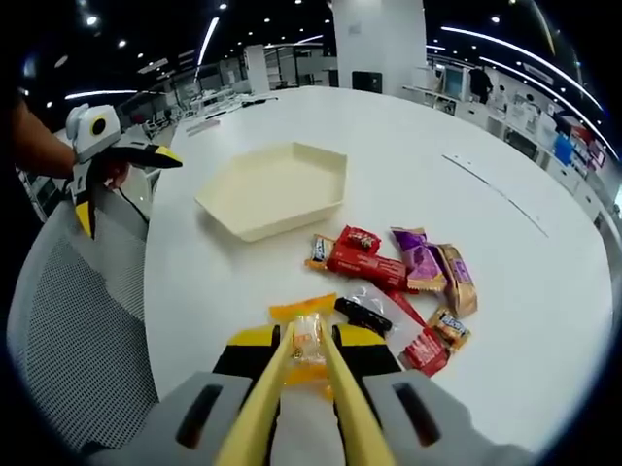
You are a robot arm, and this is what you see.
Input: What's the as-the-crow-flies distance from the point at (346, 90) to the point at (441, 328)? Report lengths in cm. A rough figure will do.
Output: 143 centimeters
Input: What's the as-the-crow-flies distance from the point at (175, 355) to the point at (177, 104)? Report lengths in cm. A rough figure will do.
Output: 706 centimeters
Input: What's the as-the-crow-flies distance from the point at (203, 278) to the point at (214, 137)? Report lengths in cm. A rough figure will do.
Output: 56 centimeters
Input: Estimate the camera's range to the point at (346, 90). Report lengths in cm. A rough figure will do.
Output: 109 centimeters
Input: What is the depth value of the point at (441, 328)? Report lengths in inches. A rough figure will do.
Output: 5 inches
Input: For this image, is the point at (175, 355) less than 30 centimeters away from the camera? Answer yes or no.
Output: Yes
